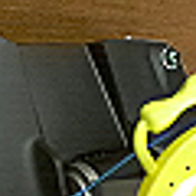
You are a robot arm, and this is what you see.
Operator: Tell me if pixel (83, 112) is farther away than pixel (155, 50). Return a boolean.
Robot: false
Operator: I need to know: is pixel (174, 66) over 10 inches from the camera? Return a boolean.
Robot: true
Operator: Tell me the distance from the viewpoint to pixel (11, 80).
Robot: 19.1 inches
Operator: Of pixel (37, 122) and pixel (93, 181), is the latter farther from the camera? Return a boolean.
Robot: false
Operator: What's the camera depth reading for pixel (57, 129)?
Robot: 21.0 inches
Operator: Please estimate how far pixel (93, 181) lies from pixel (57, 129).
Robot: 6.7 inches
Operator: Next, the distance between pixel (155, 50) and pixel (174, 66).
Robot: 2.5 inches
